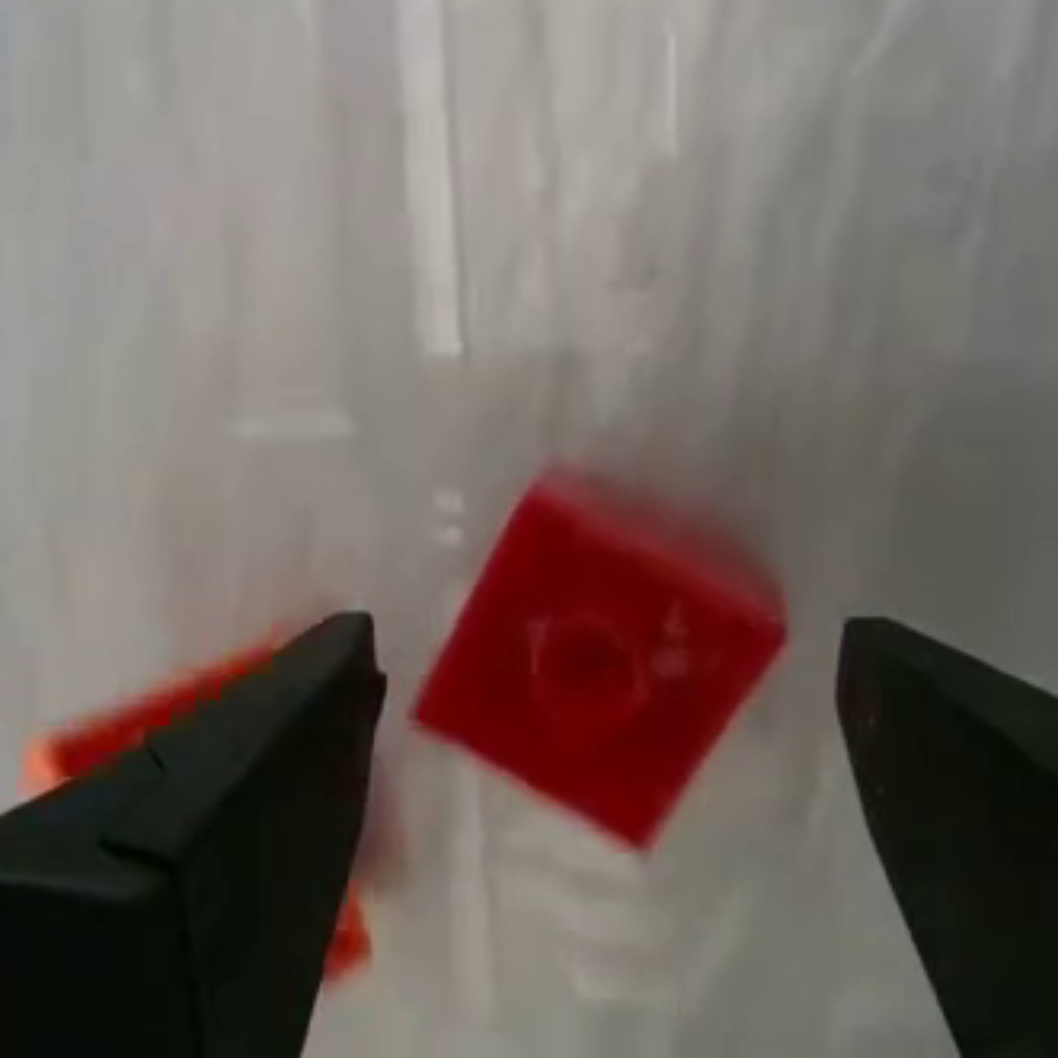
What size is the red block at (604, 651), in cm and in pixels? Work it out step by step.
Actual span ≈ 3.8 cm
Edges: (526, 784), (680, 522)
Apparent span = √((680 − 526)² + (784 − 522)²) = 304 px
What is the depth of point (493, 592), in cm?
11.9
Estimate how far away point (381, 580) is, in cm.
14.1
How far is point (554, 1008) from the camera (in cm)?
15.0
